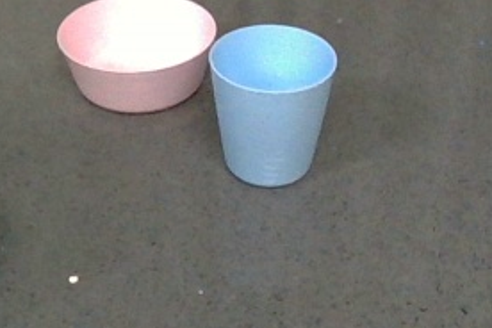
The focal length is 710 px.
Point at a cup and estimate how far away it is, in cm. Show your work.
Position in the image: (273, 70)
Edges: (272, 25), (272, 186)
Span in the image = 186 - 25 = 161 px
Actual span ≈ 10.3 cm
Distance = focal length × actual span / span in the image = 710 × 10.3 / 161 = 45.4 cm
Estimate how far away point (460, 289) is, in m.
0.38
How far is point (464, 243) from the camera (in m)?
0.41
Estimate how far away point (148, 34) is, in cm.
58.5
